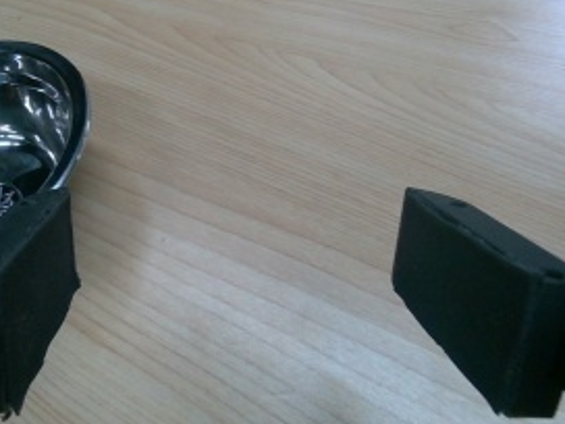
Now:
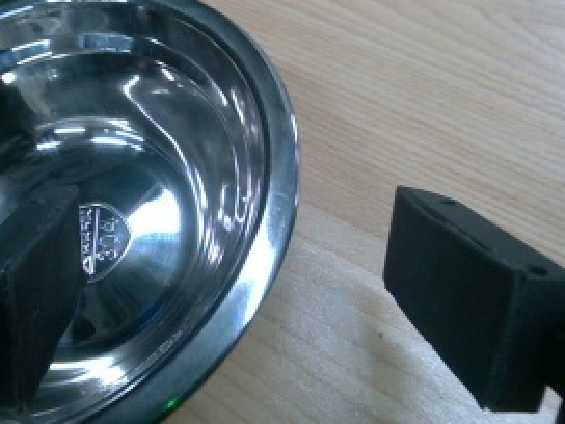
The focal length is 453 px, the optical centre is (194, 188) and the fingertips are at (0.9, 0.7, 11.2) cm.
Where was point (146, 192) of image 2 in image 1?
[31, 173]
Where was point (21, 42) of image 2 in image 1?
out of view
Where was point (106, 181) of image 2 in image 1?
[7, 169]
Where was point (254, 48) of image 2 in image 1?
[77, 75]
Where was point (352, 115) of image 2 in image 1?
[167, 116]
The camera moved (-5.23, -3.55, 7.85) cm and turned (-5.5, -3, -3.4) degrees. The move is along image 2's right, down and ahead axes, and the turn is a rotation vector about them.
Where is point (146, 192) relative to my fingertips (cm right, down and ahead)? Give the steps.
In image 1: (31, 173)
Lens distortion: small
Corrected for the turn = (31, 173) rotated by (5.5, 3, 3.4) degrees = (58, 121)
Shift in x = 58 − 146 = -88 px
Pixels from centre = 58 − 194 = -136 px
Depth = (focal length × move right − pixels from centre × move ahead) ÷ shift = (453 × (-5.23) − (-136) × 7.85) ÷ (-88) = (-2369.19 − (-1067.6)) ÷ (-88) = -1301.59 ÷ (-88) = 14.8 cm
Right of the camera = (x − centre x) × depth ÷ focal length = (146 − 194) × 14.8 ÷ 453 = -1.6 cm
Down from the camera = (y − centre y) × depth ÷ focal length = (192 − 188) × 14.8 ÷ 453 = 0.1 cm
From the fingertips = (right, down, depth) − fingertips = (-1.6, 0.1, 14.8) − (0.9, 0.7, 11.2) = (-2.5, -0.6, 3.6) cm
Between the fingers? no
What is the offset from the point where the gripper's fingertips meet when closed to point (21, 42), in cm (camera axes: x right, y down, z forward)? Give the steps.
In image 1: out of view, so can't triangulate
Depth ≈ 14.3 cm
Right of the camera = (x − centre x) × depth ÷ focal length = (21 − 194) × 14.3 ÷ 453 = -5.5 cm
Down from the camera = (y − centre y) × depth ÷ focal length = (42 − 188) × 14.3 ÷ 453 = -4.6 cm
From the fingertips = (right, down, depth) − fingertips = (-5.5, -4.6, 14.3) − (0.9, 0.7, 11.2) = (-6.4, -5.3, 3.1) cm
Between the fingers? no
